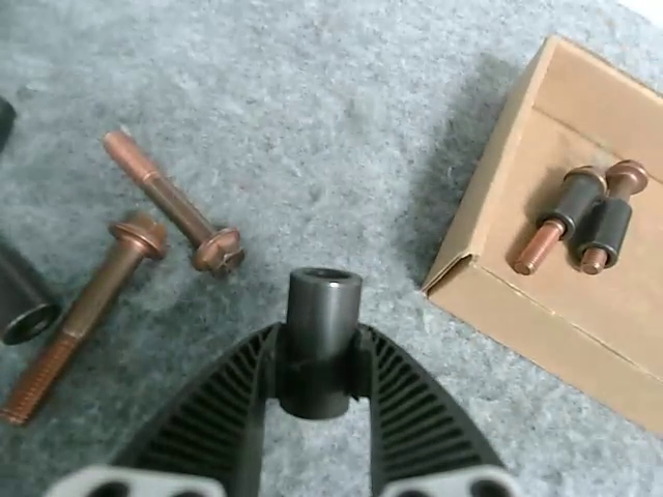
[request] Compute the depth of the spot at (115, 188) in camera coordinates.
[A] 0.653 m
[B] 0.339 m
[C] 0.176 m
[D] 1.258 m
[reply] [C] 0.176 m
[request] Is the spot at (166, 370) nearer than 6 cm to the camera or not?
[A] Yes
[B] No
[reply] [B] No
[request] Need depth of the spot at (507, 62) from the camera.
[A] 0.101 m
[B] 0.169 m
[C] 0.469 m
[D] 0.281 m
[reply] [D] 0.281 m
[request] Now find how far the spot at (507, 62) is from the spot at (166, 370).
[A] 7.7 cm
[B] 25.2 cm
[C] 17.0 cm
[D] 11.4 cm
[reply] [B] 25.2 cm
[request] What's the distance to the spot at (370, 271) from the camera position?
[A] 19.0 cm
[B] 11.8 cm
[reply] [A] 19.0 cm
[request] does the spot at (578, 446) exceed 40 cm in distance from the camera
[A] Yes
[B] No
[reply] [B] No
